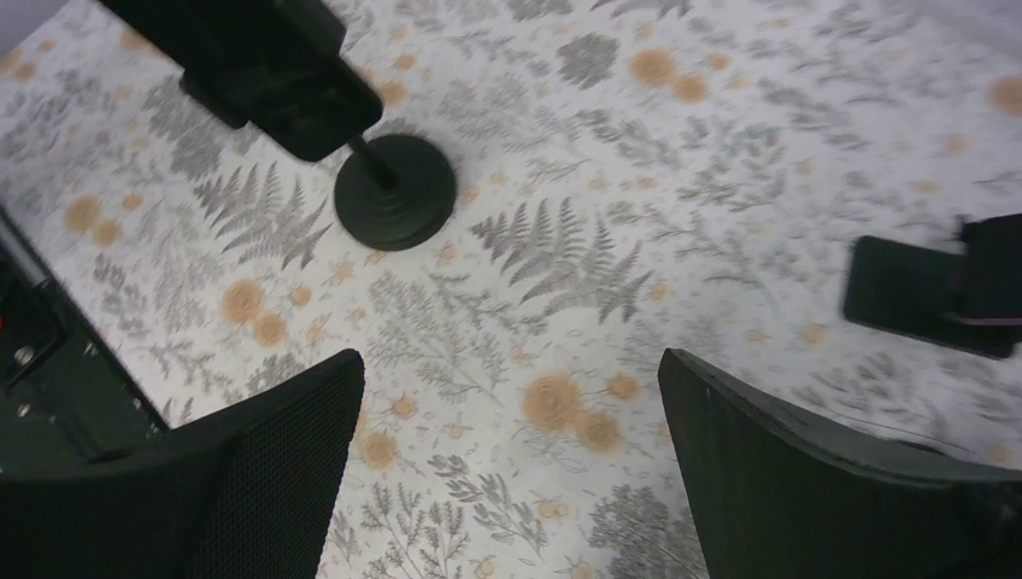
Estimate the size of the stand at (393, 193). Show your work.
Real size: about 11.1 cm
Endpoints: (335, 193), (456, 193)
Size in pixels = 456 - 335 = 121 px
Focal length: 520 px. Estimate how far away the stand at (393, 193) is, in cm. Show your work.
Depth = focal length * real size / size in pixels = 520 * 11.1 / 121 = 47.7 cm
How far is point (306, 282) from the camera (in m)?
0.462
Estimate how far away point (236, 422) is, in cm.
9.1
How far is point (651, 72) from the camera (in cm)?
47.4
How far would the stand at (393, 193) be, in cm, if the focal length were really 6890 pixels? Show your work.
Depth = focal length * real size / size in pixels = 6890 * 11.1 / 121 = 632.1 cm
